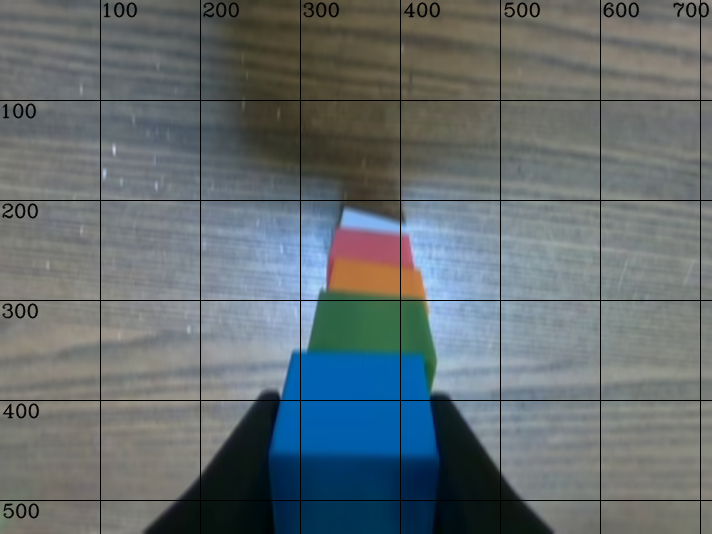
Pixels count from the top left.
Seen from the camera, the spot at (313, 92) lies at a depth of 173 mm.
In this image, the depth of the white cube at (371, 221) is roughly 188 mm.
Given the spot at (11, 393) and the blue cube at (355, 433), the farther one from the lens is the spot at (11, 393).
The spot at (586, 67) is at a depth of 168 mm.
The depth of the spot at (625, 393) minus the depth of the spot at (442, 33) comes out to 55 mm.
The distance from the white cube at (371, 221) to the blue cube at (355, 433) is 118 mm.
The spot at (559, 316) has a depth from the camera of 206 mm.
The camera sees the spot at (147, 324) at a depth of 213 mm.
